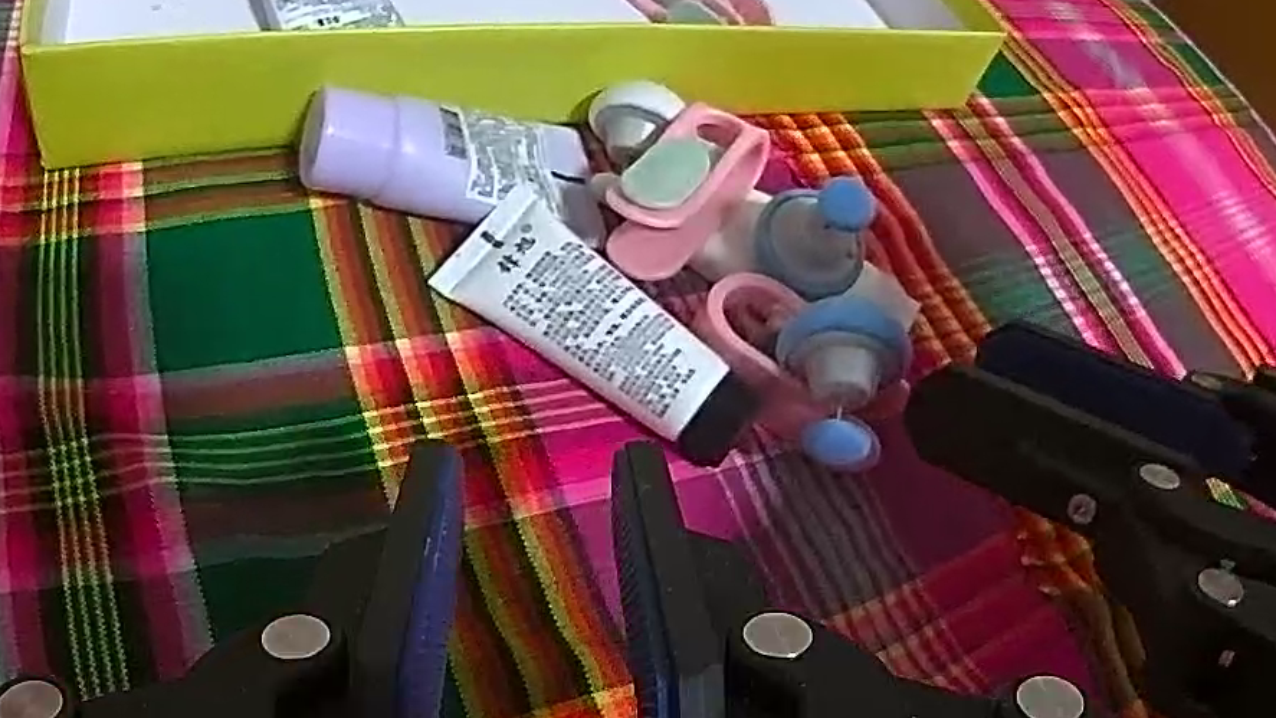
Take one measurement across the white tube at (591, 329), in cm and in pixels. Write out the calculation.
Real size ≈ 6.9 cm
Edges: (474, 230), (733, 448)
Apparent size = √((733 - 474)² + (448 - 230)²) = 339 px
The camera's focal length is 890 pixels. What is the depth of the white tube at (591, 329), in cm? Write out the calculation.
Depth = focal length · real size / apparent size = 890 · 6.9 / 339 = 18.1 cm
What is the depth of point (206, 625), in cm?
13.1
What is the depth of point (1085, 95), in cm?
31.7
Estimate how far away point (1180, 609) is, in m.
0.08
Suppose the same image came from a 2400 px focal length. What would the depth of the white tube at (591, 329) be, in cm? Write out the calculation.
Depth = focal length · real size / apparent size = 2400 · 6.9 / 339 = 48.8 cm
